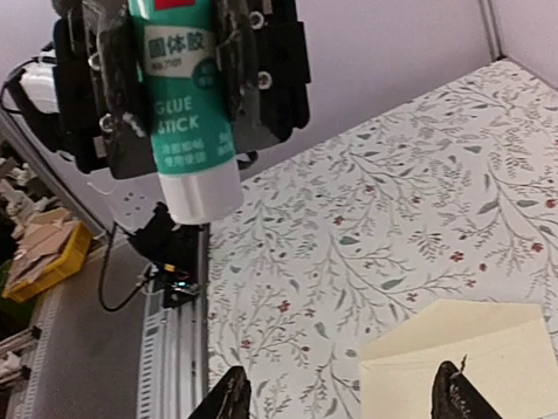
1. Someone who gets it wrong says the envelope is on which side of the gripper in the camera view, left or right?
left
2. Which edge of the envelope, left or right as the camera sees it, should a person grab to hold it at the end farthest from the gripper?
right
